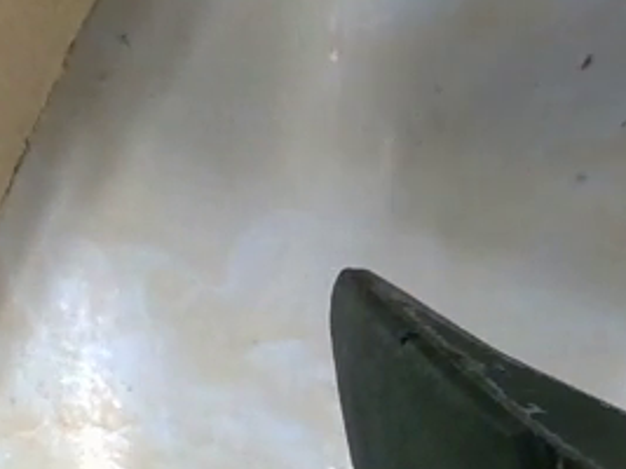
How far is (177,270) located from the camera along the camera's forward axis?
186mm

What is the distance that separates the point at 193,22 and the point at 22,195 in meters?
0.05

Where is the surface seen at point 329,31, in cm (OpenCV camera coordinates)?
(0.2, -3.1, 15.4)

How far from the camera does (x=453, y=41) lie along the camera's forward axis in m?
0.15

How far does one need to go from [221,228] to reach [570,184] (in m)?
0.06

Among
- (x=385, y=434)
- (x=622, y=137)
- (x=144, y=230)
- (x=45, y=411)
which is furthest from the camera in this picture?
(x=45, y=411)

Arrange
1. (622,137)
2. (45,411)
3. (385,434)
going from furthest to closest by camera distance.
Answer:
(45,411), (622,137), (385,434)

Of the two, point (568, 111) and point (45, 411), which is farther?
point (45, 411)

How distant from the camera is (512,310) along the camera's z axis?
17.0cm

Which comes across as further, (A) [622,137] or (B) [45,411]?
(B) [45,411]

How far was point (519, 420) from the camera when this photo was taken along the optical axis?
96mm

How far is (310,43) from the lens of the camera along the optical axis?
156 millimetres

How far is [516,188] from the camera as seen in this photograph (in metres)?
0.16

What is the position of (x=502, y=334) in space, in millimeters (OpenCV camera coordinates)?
(29, 15, 173)

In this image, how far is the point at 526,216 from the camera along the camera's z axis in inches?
6.35

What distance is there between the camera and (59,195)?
0.608 ft

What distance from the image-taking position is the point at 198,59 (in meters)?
0.16

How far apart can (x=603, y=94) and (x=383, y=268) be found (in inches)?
1.77

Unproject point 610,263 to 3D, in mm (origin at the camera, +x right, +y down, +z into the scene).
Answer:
(42, 4, 162)

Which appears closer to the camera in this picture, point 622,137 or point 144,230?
point 622,137

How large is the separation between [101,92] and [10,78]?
0.060 ft
